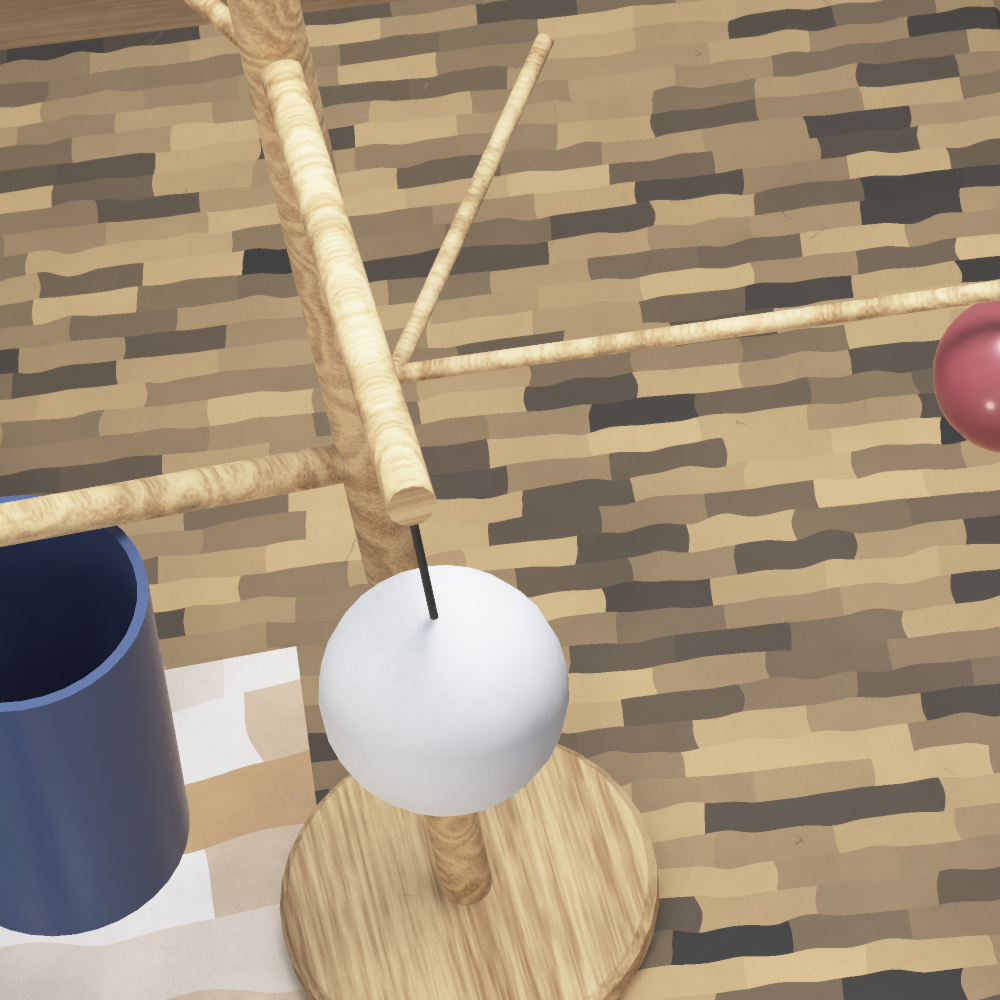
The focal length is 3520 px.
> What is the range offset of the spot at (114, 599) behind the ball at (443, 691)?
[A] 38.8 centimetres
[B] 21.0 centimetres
B
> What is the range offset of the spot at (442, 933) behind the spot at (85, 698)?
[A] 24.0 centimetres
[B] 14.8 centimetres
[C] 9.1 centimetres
A
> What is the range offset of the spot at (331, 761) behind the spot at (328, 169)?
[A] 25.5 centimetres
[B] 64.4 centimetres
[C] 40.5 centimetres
C
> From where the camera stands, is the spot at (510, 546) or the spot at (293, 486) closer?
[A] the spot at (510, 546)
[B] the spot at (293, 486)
B
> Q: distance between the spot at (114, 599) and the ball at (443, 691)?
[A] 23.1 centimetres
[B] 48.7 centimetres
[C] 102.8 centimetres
A
